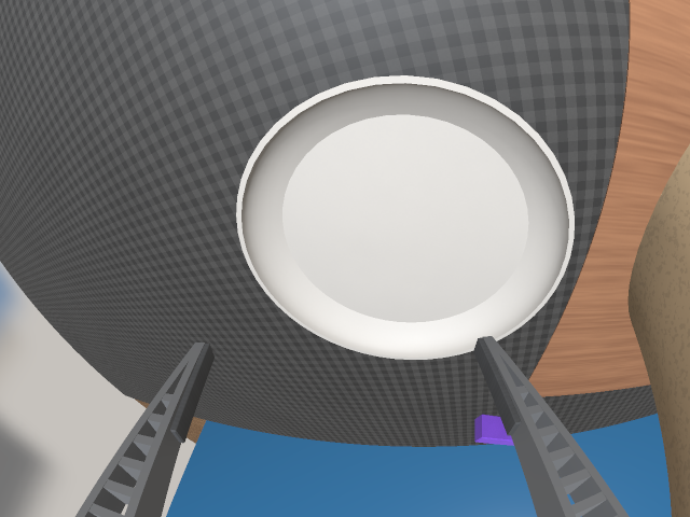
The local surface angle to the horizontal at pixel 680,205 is 87 deg.
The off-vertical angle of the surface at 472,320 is 56 deg.
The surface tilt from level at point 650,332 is 87 deg.
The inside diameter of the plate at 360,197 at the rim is 13 centimetres.
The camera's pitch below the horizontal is 49 deg.
